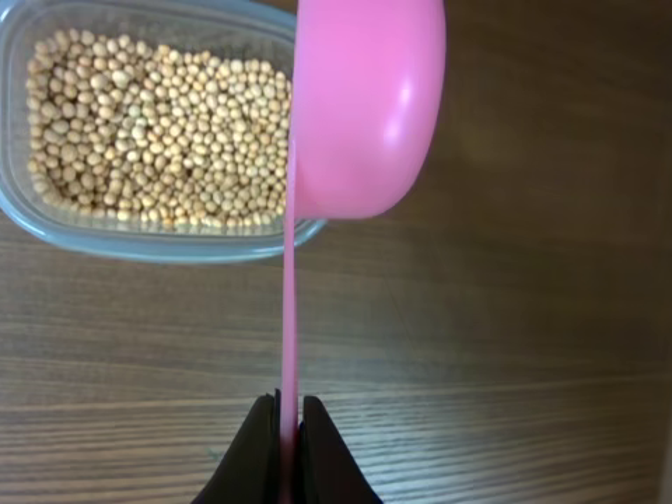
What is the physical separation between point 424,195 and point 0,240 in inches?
10.69

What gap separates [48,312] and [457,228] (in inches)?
11.05

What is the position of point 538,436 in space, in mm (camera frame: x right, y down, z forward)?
(171, 157, 405)

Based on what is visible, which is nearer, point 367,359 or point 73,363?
point 73,363

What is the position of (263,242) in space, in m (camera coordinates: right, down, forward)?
(-0.036, -0.005, 0.224)

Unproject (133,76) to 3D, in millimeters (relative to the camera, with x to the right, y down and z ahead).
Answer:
(-103, -90, 221)

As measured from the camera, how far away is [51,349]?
0.25 m

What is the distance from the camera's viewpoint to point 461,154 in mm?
344

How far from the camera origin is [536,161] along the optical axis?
0.37 meters

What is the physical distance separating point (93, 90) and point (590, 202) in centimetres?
37.9

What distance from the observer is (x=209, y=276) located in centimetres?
28.1

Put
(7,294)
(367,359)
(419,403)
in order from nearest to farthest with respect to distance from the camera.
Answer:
(7,294), (367,359), (419,403)

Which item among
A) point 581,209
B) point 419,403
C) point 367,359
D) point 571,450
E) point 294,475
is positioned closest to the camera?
point 294,475

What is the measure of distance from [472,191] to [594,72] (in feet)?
0.48

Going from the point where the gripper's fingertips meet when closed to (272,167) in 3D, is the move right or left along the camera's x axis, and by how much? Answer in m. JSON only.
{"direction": "left", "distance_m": 0.027}

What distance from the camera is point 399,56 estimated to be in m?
0.10

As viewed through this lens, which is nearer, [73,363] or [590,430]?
[73,363]

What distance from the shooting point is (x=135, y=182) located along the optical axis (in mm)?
231

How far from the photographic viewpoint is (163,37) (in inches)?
8.50

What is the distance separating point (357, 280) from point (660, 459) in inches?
14.82

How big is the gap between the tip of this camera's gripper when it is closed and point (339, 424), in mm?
252

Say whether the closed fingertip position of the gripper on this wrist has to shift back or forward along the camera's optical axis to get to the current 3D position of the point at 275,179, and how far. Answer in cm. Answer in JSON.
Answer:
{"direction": "forward", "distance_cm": 16.3}

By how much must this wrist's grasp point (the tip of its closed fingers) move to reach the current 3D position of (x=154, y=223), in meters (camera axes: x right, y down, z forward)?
(-0.085, -0.050, 0.134)

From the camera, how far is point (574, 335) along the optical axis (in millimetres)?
408

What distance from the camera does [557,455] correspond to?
41.7 centimetres

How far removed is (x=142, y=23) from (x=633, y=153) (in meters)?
0.40

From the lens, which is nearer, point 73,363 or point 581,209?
point 73,363
